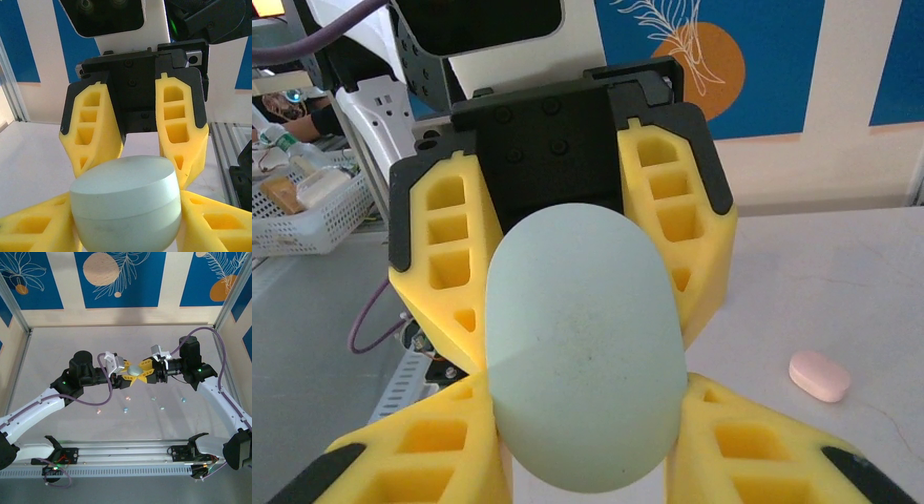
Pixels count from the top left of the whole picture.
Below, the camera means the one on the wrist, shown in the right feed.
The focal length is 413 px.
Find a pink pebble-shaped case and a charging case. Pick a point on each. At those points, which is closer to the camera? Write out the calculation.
Pink pebble-shaped case: pixel (820, 375), depth ≈ 42.5 cm
Charging case: pixel (583, 346), depth ≈ 7.8 cm
Depths: 7.8 < 42.5
Answer: charging case
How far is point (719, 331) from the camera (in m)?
0.526
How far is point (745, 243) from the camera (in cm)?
67.7
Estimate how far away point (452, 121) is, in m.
0.135
